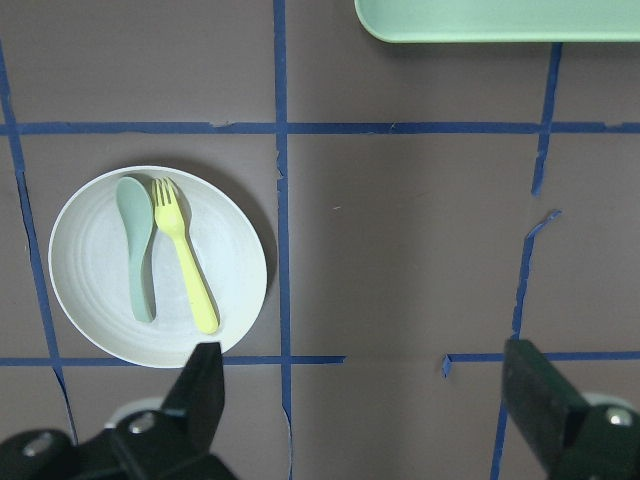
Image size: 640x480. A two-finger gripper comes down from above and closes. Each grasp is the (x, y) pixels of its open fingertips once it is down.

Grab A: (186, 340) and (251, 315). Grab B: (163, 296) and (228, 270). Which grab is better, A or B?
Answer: B

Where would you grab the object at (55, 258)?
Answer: [[124, 260], [162, 266]]

